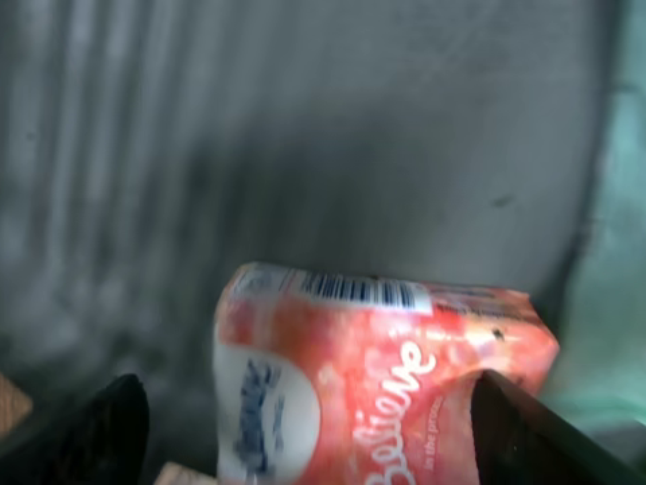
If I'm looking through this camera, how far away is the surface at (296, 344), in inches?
3.4
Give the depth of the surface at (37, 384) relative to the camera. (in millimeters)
128
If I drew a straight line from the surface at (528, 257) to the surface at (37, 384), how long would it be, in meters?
0.143
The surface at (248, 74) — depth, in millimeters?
104
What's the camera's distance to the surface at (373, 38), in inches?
3.9
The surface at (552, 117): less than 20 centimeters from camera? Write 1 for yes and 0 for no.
1
